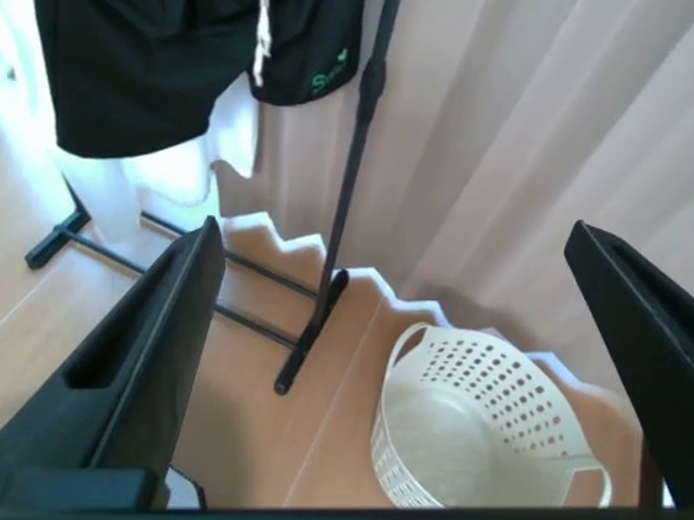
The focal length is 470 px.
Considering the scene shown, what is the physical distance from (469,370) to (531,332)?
0.261 meters

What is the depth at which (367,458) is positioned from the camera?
3.637 feet

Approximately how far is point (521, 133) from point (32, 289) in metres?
1.218

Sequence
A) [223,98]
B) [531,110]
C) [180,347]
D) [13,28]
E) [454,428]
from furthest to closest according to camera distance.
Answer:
[454,428], [223,98], [531,110], [13,28], [180,347]

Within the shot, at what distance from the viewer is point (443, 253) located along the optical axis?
1145 millimetres

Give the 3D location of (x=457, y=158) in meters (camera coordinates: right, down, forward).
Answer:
(0.227, -0.206, 0.934)

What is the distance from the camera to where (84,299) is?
4.002ft

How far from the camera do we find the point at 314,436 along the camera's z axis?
111.5 cm

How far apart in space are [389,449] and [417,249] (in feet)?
1.601

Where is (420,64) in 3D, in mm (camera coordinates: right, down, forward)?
(134, -353, 831)

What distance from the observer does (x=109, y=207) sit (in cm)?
91.0

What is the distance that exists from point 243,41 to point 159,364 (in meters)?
0.633

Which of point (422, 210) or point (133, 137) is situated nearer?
point (133, 137)

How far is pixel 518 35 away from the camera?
71.2 cm

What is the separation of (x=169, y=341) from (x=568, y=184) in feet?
2.890

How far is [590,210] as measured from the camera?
871mm

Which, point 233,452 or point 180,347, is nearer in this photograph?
point 180,347

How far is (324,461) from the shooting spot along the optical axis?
1086mm

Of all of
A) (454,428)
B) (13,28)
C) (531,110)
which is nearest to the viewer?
(13,28)

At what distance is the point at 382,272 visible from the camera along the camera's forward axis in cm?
138.6

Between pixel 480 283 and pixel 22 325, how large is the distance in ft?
3.735

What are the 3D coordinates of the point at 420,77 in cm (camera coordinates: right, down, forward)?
(13.8, -34.0, 85.7)

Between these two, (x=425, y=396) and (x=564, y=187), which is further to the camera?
(x=425, y=396)
